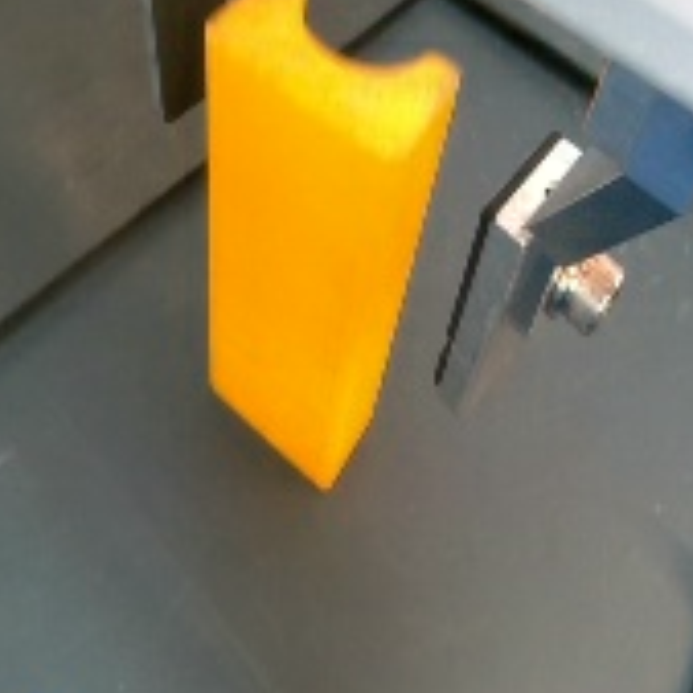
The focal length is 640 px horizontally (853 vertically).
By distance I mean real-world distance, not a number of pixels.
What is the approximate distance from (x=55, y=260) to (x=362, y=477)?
0.116 metres

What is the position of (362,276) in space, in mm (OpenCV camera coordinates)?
(3, -11, 141)

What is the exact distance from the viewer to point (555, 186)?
10.2 cm

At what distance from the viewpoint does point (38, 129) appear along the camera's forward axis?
7.95 inches

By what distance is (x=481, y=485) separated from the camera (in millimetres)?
210

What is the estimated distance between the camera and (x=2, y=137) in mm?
194

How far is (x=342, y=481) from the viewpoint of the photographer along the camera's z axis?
0.202m

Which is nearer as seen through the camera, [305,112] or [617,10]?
[617,10]

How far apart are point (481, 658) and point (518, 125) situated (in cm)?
18.5

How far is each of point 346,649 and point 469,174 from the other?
0.531 ft

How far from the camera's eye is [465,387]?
126 millimetres

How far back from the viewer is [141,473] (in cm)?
19.1

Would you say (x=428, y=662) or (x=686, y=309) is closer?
(x=428, y=662)

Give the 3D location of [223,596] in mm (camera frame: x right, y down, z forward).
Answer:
(-35, 53, 179)

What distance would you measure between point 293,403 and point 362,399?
2.0 cm

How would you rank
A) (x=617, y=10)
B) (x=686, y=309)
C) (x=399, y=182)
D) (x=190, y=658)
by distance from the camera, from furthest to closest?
(x=686, y=309) → (x=190, y=658) → (x=399, y=182) → (x=617, y=10)

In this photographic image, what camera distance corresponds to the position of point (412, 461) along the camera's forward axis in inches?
8.25

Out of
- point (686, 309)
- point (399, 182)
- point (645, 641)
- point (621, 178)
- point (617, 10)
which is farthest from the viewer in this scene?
point (686, 309)

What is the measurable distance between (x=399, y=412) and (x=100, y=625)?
0.346ft

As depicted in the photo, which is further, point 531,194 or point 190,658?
point 190,658

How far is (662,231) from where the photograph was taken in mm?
279

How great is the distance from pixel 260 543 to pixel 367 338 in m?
0.061

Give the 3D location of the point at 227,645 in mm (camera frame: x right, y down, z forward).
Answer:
(-33, 61, 173)
